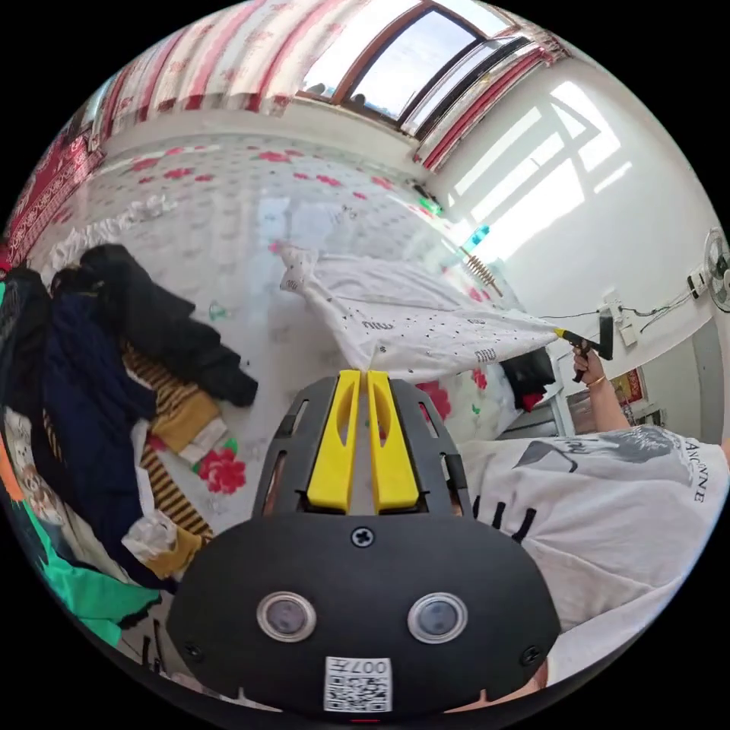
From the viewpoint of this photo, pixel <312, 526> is 5cm away.
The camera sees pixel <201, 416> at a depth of 31cm.
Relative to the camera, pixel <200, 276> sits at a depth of 41cm.
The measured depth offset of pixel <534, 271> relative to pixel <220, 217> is 66cm.
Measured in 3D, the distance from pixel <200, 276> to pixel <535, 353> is 125cm.
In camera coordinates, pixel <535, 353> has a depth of 78cm.
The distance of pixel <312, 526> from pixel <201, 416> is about 38cm.
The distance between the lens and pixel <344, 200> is 87cm.
